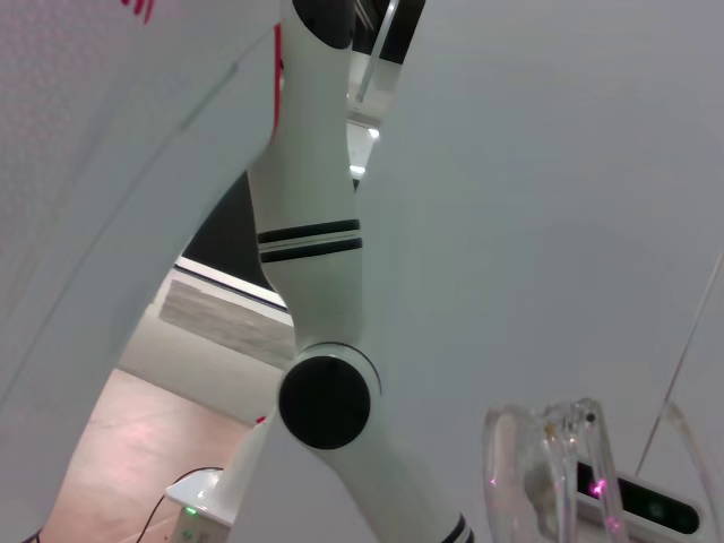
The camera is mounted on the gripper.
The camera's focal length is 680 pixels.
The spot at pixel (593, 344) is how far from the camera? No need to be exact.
71 centimeters.

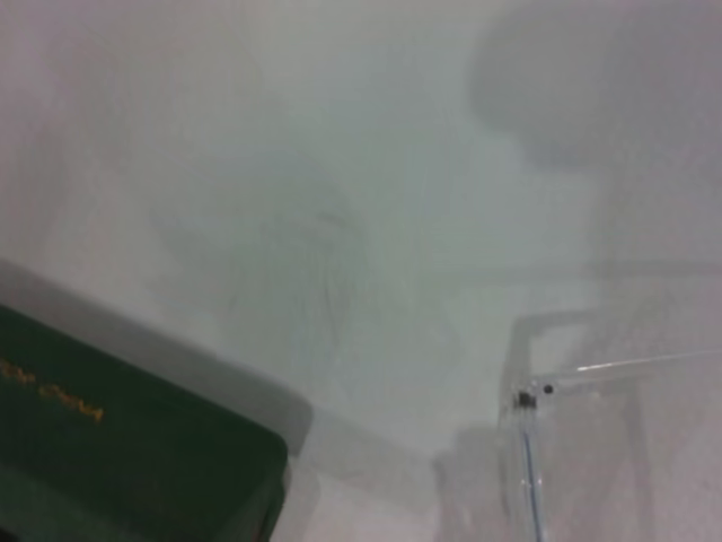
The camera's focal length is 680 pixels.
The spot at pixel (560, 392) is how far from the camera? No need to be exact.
22 centimeters.

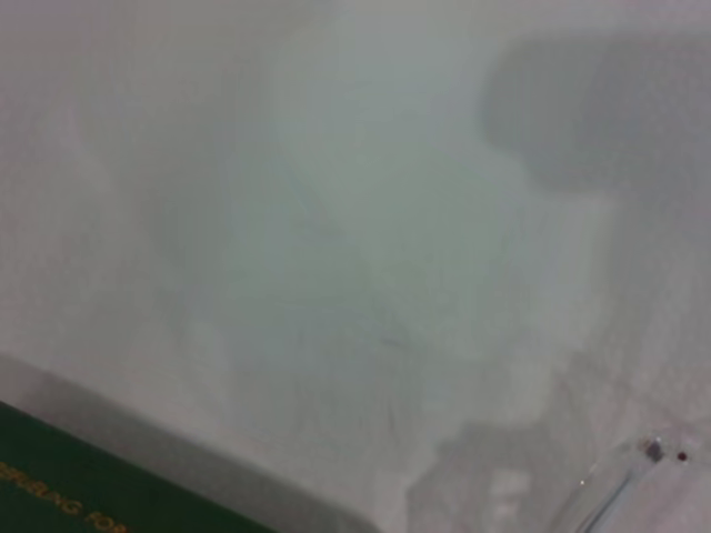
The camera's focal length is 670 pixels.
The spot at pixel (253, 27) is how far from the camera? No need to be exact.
27 centimeters.

